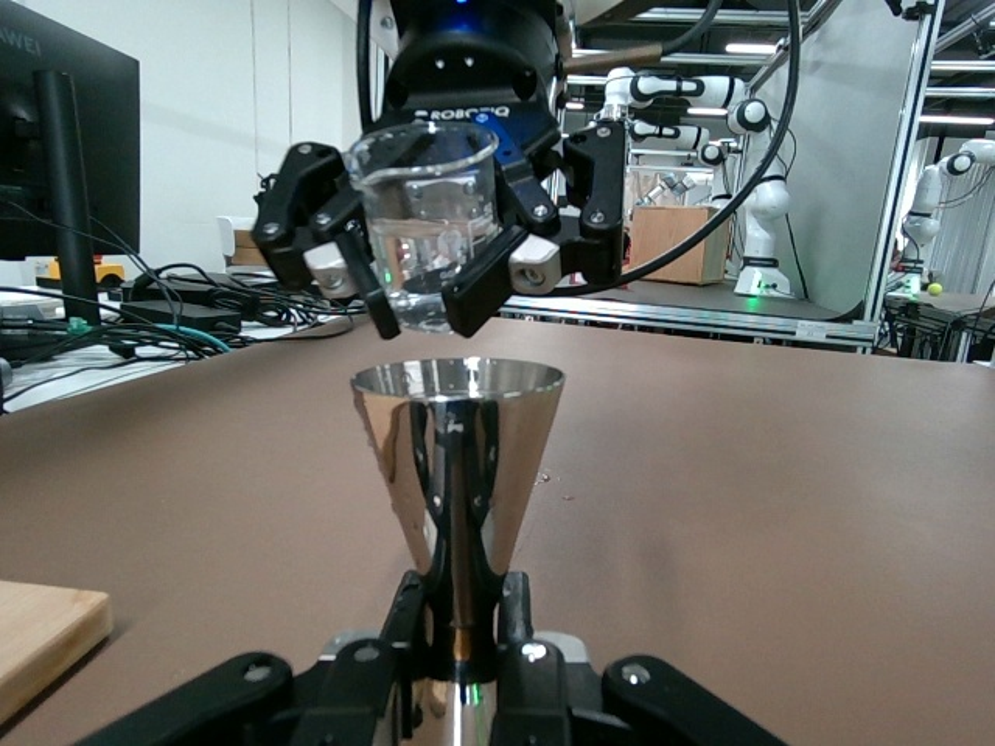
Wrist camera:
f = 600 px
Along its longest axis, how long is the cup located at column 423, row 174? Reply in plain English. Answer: Roughly 7.7 centimetres.
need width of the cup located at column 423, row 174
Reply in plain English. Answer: Best guess: 5.1 centimetres.
